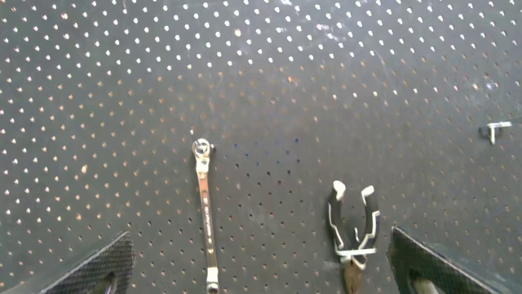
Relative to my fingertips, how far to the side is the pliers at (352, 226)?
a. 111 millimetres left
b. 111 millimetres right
b
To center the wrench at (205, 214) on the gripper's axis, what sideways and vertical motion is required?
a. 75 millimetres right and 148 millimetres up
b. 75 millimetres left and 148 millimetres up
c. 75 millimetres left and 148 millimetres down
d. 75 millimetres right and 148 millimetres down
c
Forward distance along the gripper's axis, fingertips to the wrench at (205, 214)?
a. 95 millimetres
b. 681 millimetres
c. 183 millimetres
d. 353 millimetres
c
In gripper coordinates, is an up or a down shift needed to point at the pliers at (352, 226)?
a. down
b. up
a
